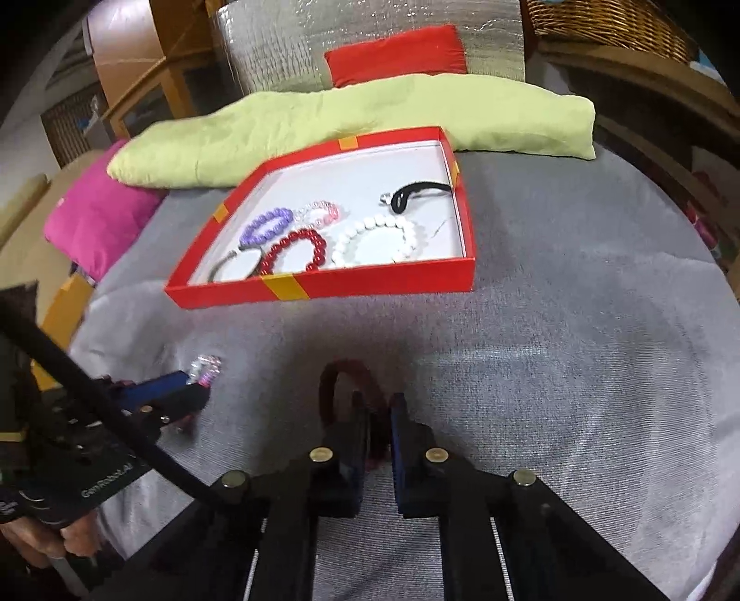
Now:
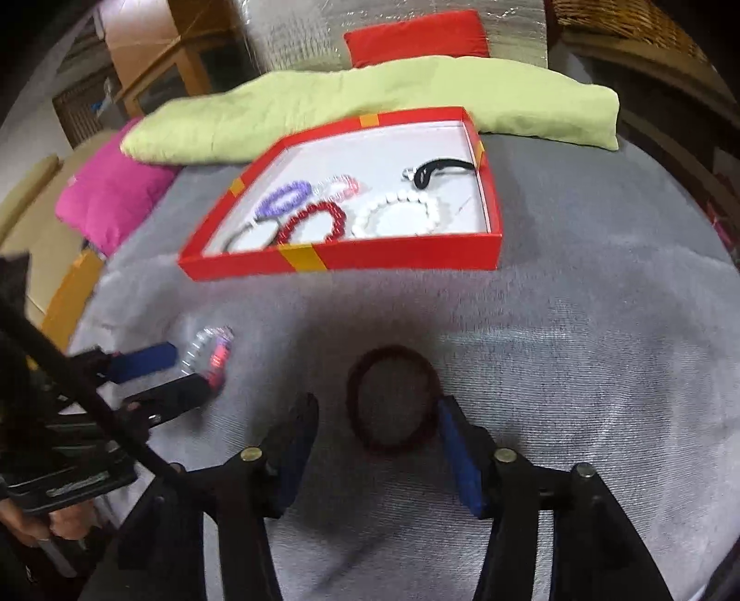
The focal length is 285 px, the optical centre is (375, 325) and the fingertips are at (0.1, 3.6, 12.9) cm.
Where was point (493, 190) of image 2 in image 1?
[468, 212]
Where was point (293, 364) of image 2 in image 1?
[279, 390]
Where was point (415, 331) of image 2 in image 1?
[394, 355]
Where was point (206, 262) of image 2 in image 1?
[192, 291]
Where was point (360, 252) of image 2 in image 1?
[339, 281]
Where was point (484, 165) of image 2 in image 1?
[459, 186]
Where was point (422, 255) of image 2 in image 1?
[398, 281]
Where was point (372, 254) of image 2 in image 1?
[351, 282]
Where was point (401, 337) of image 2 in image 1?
[381, 361]
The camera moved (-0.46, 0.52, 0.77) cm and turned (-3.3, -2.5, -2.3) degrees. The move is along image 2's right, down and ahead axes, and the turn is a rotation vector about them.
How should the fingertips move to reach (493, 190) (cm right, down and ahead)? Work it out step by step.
Match in image 1: (468, 212)
Lens distortion: too large to triangulate
Depth ≈ 16.5 cm
Right of the camera ≈ 8.0 cm
Down from the camera ≈ -9.2 cm
Offset = (right, down, depth) - fingertips = (8.0, -9.2, 16.5) - (0.1, 3.6, 12.9) = (7.9, -12.8, 3.6) cm
Between the fingers? no
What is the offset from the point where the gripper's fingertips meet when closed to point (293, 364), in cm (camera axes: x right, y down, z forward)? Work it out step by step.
Match in image 1: (279, 390)
Lens distortion: small
Corrected for the turn = (279, 390) rotated by (3.3, 2.5, 2.3) degrees = (291, 369)
Parallax in y = 369 - 364 = 5 px, too small to triangulate
Depth ≈ 15.8 cm
Right of the camera ≈ -4.7 cm
Down from the camera ≈ 2.2 cm
Offset = (right, down, depth) - fingertips = (-4.7, 2.2, 15.8) - (0.1, 3.6, 12.9) = (-4.8, -1.4, 2.9) cm
Between the fingers? no
